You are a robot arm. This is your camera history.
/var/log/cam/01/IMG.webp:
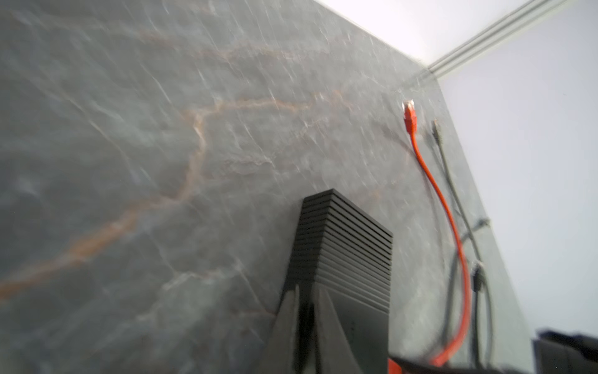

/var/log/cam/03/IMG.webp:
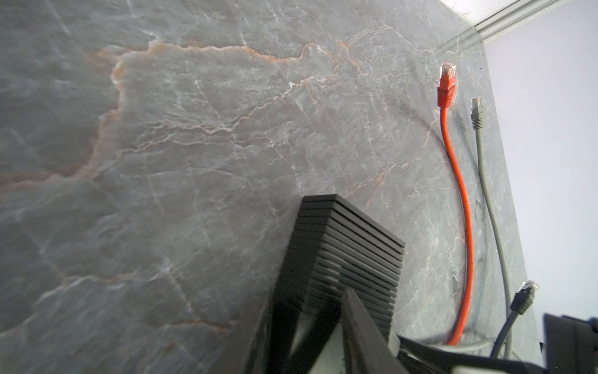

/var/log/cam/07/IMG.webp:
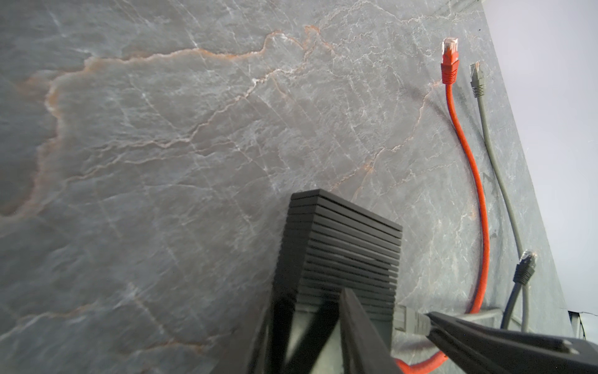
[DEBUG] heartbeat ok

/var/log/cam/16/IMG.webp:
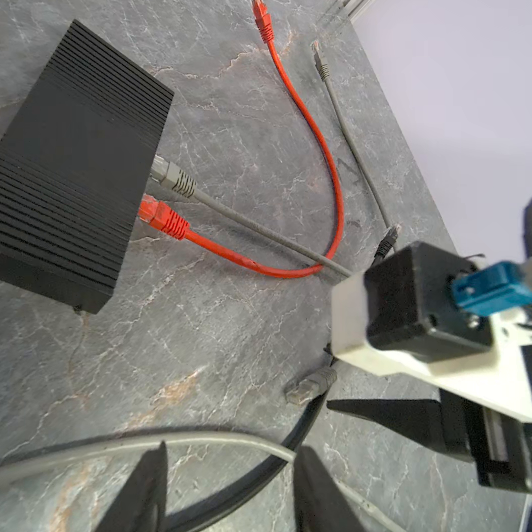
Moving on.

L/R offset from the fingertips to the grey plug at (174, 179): 28 mm left.
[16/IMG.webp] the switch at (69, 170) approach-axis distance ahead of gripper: 106 mm.
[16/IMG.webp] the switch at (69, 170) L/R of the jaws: Left.
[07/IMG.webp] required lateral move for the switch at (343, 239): Right.
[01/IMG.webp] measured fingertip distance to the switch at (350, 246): 42 mm.
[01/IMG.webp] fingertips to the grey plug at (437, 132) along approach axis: 312 mm.
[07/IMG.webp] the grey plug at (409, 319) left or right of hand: Right.
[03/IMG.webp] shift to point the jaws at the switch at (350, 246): 24 mm right; 17 mm up.
